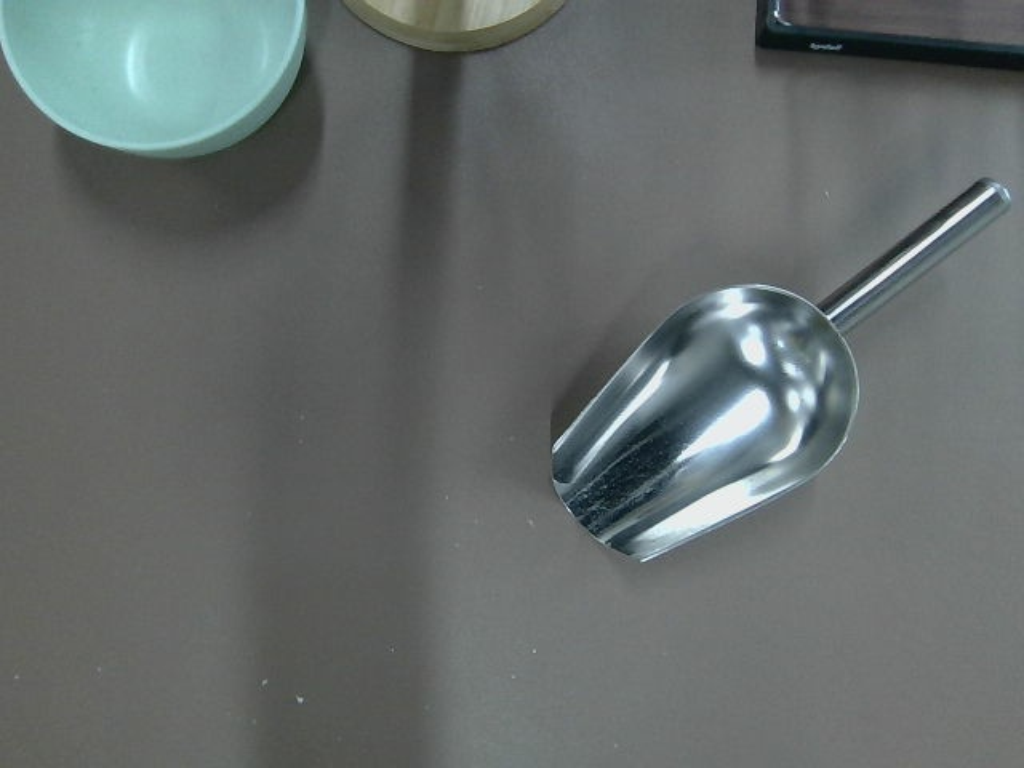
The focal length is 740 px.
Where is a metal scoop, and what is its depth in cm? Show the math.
Location: (730, 407)
Edges: (752, 285), (838, 448)
Span in the image = sqrt((838 - 752)**2 + (448 - 285)**2) = 184 px
Actual span ~ 8.3 cm
Depth = focal length * actual span / span in the image = 740 * 8.3 / 184 = 33.4 cm
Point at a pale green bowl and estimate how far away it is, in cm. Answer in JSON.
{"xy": [157, 79], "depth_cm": 36.9}
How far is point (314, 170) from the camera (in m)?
0.377
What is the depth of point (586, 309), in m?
0.376
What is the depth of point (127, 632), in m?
0.366
